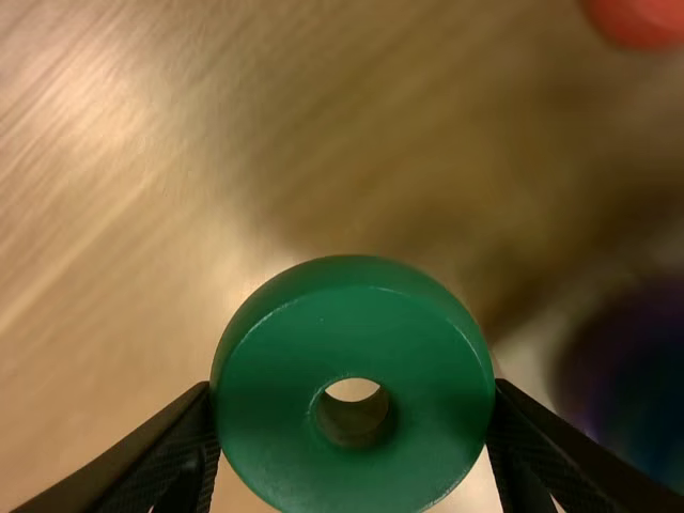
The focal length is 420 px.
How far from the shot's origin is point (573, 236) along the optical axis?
0.488ft

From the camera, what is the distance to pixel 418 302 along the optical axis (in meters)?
0.07

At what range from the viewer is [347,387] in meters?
0.17

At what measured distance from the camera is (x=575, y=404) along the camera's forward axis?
13.2cm

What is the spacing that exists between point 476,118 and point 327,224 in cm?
5.9

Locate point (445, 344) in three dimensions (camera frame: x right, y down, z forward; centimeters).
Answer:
(1.8, 1.6, 7.6)

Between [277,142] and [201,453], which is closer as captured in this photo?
[201,453]

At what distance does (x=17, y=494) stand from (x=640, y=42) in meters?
0.28

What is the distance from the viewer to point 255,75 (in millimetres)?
125

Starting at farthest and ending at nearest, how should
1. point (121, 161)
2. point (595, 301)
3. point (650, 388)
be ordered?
1. point (595, 301)
2. point (121, 161)
3. point (650, 388)

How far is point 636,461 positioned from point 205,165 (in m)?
0.15

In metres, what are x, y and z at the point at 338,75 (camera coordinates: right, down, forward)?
(-0.002, -0.054, 0.127)

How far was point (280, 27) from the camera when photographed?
0.12 metres

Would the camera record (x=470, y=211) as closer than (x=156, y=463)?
No

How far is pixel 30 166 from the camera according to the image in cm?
13.1

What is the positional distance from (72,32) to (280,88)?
0.06 m

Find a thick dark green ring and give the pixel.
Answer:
(283, 428)

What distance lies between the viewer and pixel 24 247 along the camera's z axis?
5.50 inches
